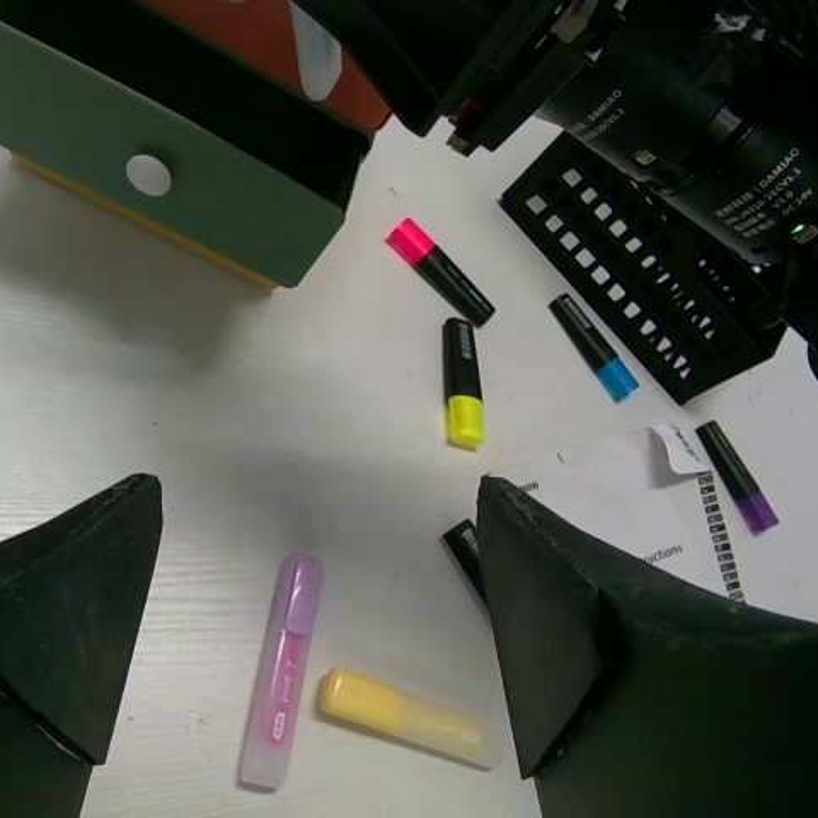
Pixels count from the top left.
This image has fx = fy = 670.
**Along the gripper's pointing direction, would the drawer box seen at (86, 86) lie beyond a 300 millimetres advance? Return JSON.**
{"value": false}

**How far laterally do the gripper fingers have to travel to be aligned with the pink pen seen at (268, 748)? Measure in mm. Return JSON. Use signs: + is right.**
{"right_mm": -30}

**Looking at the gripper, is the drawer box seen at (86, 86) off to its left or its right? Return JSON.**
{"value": "left"}

